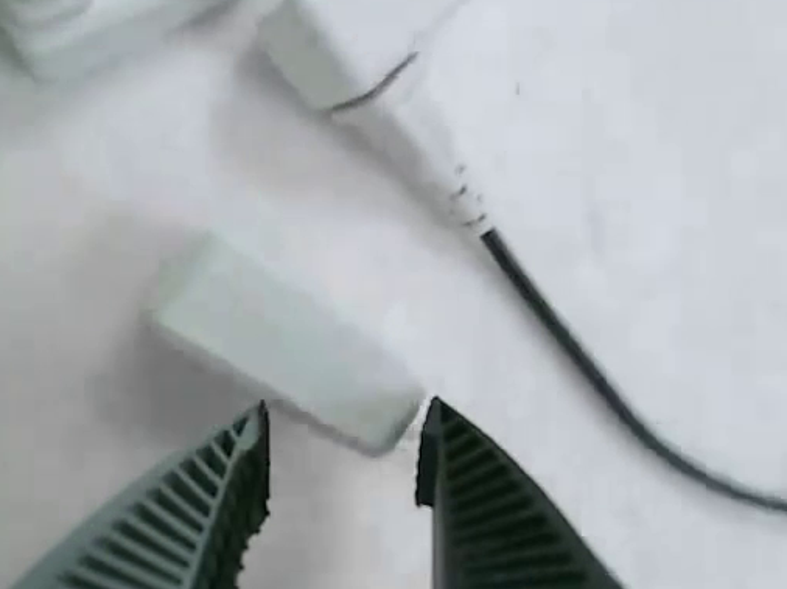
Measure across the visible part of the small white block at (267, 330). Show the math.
True size: about 5.6 cm
Opposite edges: (167, 272), (414, 416)
Apparent size = sqrt((414 - 167)^2 + (416 - 272)^2) = 286 px
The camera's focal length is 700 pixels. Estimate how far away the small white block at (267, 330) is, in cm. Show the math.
Depth = focal length * true size / apparent size = 700 * 5.6 / 286 = 13.7 cm
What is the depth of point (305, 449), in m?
0.143
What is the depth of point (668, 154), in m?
0.154
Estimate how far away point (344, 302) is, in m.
0.144
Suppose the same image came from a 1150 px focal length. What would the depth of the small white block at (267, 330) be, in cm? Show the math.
Depth = focal length * true size / apparent size = 1150 * 5.6 / 286 = 22.5 cm
